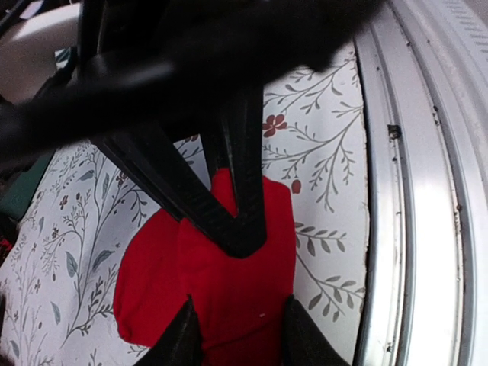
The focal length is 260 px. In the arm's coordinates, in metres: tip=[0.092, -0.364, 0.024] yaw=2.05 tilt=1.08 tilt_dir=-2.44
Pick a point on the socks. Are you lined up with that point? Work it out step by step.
Socks: at (229, 290)
Going straight down, the gripper lands at: (242, 311)
Offset right in the picture ≈ 0.000 m
Offset up in the picture ≈ 0.007 m
Picture right, in the arm's axes = (cos(yaw), sin(yaw)) = (cos(2.05), sin(2.05)) = (-0.461, 0.887)
Picture up, in the arm's axes = (-sin(yaw), cos(yaw)) = (-0.887, -0.461)
Move = offset right × picture right + offset up × picture up = 0.000 × (-0.461, 0.887) + 0.007 × (-0.887, -0.461) = (-0.006, -0.003) m
Target = tip + move = (0.092, -0.364) + (-0.006, -0.003) = (0.086, -0.367) m
Length of the move = √((-0.006)² + (-0.003)²) = 0.007 m
Lined up (within 0.02 m)? 0.007 < 0.02, so yes
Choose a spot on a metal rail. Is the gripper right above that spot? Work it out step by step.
Metal rail: at (427, 191)
Going straight down, the gripper lands at: (242, 311)
Offset right in the picture ≈ 0.088 m
Offset up in the picture ≈ 0.043 m
Picture right, in the arm's axes = (cos(yaw), sin(yaw)) = (cos(2.05), sin(2.05)) = (-0.461, 0.887)
Picture up, in the arm's axes = (-sin(yaw), cos(yaw)) = (-0.887, -0.461)
Move = offset right × picture right + offset up × picture up = 0.088 × (-0.461, 0.887) + 0.043 × (-0.887, -0.461) = (-0.079, 0.058) m
Target = tip + move = (0.092, -0.364) + (-0.079, 0.058) = (0.013, -0.306) m
Length of the move = √((-0.079)² + 0.058²) = 0.098 m
Lined up (within 0.02 m)? 0.098 ≥ 0.02, so no
